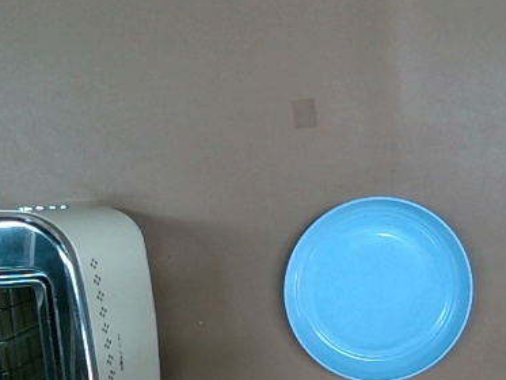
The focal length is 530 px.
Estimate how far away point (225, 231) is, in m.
0.56
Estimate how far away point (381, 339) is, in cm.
57.3
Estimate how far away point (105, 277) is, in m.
0.43
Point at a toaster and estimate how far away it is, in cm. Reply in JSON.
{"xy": [50, 280], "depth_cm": 38.3}
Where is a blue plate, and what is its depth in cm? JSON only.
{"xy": [379, 282], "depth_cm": 56.7}
